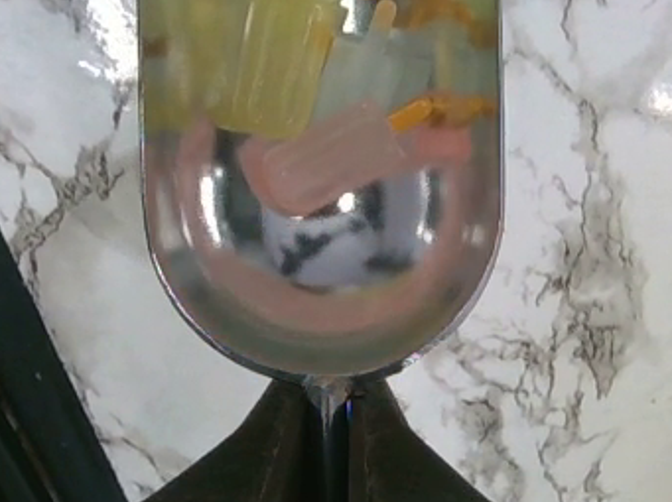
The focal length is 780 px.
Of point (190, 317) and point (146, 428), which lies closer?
point (190, 317)

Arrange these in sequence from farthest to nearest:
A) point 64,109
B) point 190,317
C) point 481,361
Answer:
1. point 481,361
2. point 64,109
3. point 190,317

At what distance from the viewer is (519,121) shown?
25.0 centimetres

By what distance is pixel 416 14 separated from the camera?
0.133 meters

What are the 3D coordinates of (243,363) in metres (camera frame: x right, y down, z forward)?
(-0.014, 0.018, 0.122)

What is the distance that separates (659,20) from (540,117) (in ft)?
0.149

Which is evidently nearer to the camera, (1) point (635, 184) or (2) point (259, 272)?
(2) point (259, 272)

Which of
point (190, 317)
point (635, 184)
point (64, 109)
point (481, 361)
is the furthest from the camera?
point (481, 361)

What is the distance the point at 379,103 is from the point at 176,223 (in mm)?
38

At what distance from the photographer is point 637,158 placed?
0.855 feet

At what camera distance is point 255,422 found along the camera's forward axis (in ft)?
0.357

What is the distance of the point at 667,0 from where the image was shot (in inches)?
9.15

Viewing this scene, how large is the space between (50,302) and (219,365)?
6.5 cm

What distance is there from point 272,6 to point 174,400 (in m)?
0.207

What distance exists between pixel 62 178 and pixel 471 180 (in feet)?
0.540

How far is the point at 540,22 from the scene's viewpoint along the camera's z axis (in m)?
0.234

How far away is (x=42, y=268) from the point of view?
0.876 ft

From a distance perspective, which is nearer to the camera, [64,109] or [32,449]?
[64,109]

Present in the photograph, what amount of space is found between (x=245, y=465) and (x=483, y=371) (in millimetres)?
228

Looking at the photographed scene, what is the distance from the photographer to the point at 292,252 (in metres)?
0.124

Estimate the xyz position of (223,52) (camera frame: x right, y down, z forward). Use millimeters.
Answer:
(-18, -32, 127)

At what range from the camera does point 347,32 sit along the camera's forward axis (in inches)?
5.12

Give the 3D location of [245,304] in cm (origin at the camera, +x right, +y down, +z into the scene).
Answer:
(-1.4, 0.8, 12.3)
